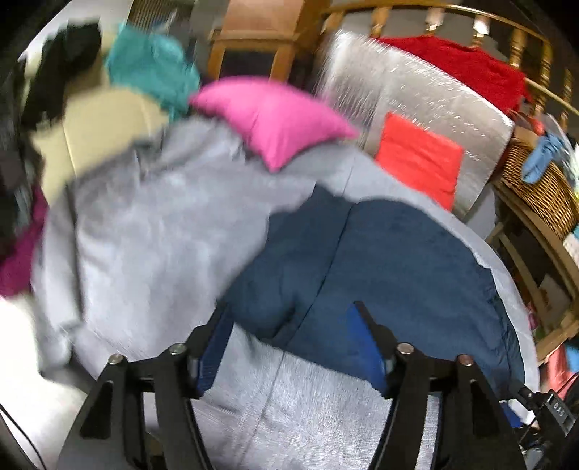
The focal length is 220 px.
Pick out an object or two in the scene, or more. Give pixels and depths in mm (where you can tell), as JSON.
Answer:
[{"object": "silver mat", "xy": [416, 101], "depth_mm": 718}, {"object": "wicker basket", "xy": [539, 192]}]

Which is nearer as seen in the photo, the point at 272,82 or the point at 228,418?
the point at 228,418

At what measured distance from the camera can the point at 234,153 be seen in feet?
1.795

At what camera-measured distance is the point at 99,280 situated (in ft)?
0.680

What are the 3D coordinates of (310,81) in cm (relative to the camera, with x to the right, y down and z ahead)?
(10.1, -79.8, 84.0)

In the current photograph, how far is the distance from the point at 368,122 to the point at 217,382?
3.620 feet

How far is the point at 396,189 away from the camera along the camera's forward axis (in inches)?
24.74

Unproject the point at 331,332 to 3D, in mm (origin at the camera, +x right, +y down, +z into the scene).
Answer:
(40, 80, 197)

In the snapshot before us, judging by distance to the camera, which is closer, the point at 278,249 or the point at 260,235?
the point at 278,249

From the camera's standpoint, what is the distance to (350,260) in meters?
0.244

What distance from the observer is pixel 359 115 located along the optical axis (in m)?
0.876

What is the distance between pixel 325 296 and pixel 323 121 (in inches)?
19.95

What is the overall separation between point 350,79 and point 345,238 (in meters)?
0.937

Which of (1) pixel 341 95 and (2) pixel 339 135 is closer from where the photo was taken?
(2) pixel 339 135

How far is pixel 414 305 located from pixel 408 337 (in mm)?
43

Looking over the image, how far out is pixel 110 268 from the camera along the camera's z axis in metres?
0.225

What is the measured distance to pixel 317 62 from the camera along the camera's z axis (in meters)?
0.764

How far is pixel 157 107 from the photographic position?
18.24 inches
